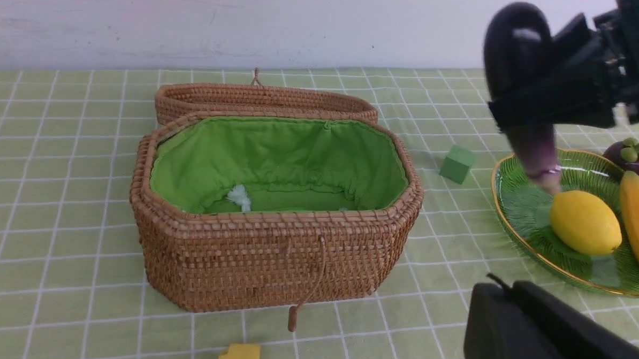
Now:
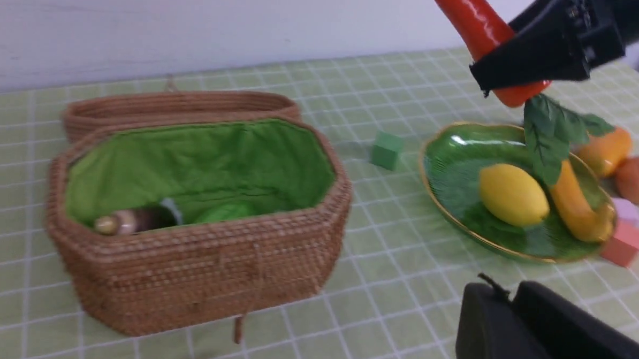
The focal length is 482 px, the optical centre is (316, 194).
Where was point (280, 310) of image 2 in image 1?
[334, 306]
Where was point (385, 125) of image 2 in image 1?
[457, 138]
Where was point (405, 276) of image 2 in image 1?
[462, 289]
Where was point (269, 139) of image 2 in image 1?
[343, 139]
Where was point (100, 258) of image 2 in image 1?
[177, 233]
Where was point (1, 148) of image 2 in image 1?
[94, 121]
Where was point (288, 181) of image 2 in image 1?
[355, 182]
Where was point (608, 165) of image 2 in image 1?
out of view
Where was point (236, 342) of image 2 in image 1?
[289, 329]
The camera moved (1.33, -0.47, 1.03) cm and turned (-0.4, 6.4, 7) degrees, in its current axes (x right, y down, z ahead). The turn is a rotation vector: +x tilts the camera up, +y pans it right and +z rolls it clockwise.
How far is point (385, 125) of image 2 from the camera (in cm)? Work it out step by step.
Match in image 1: (457, 138)
Lens distortion: small
Without the rotation = (457, 138) rotated by (0.4, -6.4, -7) degrees = (393, 123)
Shift in x = 393 - 385 = 8 px, too small to triangulate
Estimated depth ≈ 74.5 cm
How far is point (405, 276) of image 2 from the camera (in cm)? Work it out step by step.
Match in image 1: (462, 289)
Lens distortion: small
Without the rotation = (462, 289) rotated by (0.4, -6.4, -7) degrees = (415, 268)
Shift in x = 415 - 405 = 10 px
Pixels from centre = 415 - 316 = 99 px
Depth = (focal length × move right - pixels from centre × move ahead) / shift = (482 × 1.33 - 99 × 1.03) / 10 = (641.06 - 101.97) / 10 = 539.09 / 10 = 53.9 cm
